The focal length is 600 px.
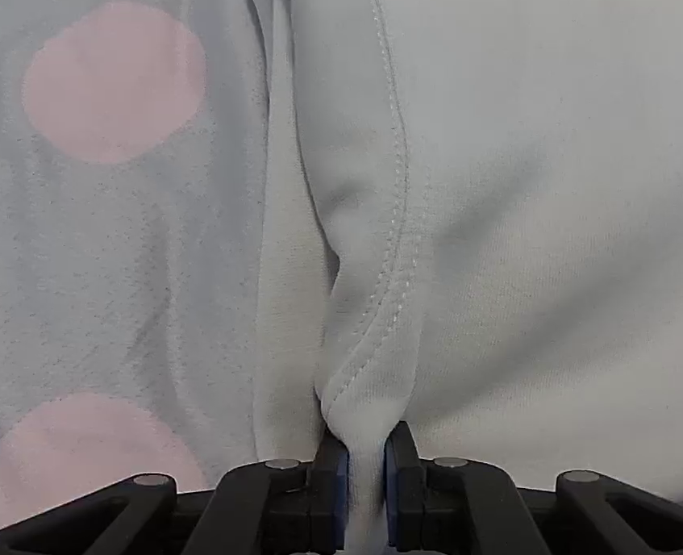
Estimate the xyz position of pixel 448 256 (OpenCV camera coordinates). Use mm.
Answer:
(25, -5, 139)

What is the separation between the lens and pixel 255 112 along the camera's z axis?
0.667 ft

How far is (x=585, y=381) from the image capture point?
0.503 ft

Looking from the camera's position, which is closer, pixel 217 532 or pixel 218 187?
pixel 217 532

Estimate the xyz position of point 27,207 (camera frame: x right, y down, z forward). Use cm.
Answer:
(-10.7, -2.4, 18.5)

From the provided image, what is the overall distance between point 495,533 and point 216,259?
132 mm

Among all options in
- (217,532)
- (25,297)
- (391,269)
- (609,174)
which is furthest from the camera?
(25,297)

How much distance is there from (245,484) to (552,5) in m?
0.160

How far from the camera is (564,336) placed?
0.151m

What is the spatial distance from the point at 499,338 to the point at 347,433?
0.156ft

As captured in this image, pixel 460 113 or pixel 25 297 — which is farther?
pixel 25 297

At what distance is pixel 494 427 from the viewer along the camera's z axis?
0.487ft

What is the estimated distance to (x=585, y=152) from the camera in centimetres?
15.3

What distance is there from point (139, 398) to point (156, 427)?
0.39 inches

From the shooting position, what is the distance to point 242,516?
0.270 ft

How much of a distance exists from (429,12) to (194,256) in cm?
10.2

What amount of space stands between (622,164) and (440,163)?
59 mm

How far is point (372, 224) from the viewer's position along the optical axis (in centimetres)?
13.2

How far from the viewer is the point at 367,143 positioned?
136mm

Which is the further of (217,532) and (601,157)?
(601,157)

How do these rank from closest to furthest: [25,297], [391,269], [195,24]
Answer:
1. [391,269]
2. [25,297]
3. [195,24]

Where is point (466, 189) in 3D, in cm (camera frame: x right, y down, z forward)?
(2.9, -2.1, 13.9)

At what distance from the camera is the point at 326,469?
0.344 feet
